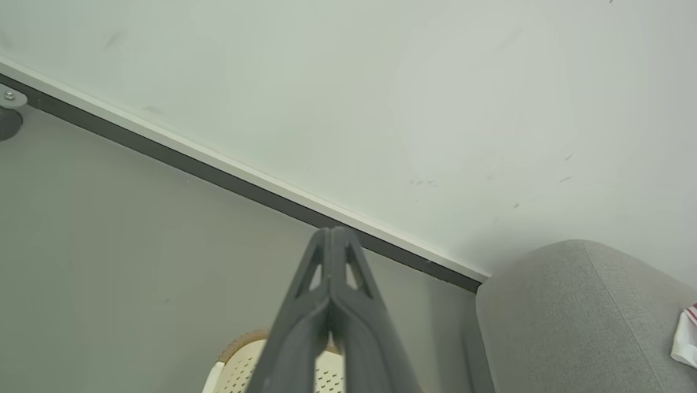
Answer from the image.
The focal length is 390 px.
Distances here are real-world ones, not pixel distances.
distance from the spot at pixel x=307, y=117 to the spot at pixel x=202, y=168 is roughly 22.9 centimetres
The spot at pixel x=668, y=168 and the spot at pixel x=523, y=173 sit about 25.8 centimetres from each other.
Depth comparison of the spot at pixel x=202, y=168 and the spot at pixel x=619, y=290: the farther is the spot at pixel x=202, y=168.
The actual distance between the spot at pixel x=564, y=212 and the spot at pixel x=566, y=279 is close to 21.7 centimetres.
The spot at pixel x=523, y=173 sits 71.4 centimetres from the camera.
